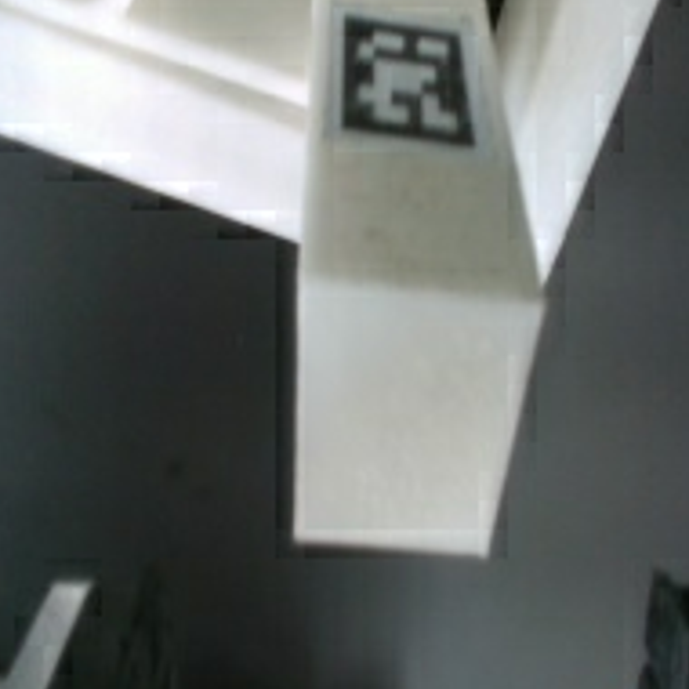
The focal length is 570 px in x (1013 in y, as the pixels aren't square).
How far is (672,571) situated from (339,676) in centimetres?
17.5

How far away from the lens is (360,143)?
79mm

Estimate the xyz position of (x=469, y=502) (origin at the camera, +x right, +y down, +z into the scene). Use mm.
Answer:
(18, 13, 83)

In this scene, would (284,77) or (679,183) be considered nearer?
(284,77)

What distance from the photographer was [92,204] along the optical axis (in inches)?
7.39

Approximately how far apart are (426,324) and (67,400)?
0.200 meters

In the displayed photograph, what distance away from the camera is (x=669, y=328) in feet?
0.677

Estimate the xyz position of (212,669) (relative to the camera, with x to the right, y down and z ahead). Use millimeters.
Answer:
(-73, 100, 322)

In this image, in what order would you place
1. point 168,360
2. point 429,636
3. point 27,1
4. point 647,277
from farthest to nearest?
point 429,636, point 168,360, point 647,277, point 27,1

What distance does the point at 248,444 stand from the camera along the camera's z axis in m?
0.239

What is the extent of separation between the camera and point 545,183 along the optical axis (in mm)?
140

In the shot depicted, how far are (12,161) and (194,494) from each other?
107 millimetres

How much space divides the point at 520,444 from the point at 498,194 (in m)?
0.172

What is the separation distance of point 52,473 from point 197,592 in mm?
75

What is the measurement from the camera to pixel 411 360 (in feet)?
0.233

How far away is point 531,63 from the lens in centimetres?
13.1

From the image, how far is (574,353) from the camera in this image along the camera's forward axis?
21.2cm

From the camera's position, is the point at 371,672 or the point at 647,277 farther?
the point at 371,672

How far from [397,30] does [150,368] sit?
0.508ft

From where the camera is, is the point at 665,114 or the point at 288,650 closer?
the point at 665,114

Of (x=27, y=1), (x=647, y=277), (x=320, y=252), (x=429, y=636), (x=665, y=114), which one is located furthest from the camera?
(x=429, y=636)

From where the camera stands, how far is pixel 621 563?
0.273m

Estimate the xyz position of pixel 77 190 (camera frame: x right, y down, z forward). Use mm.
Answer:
(-84, -28, 186)
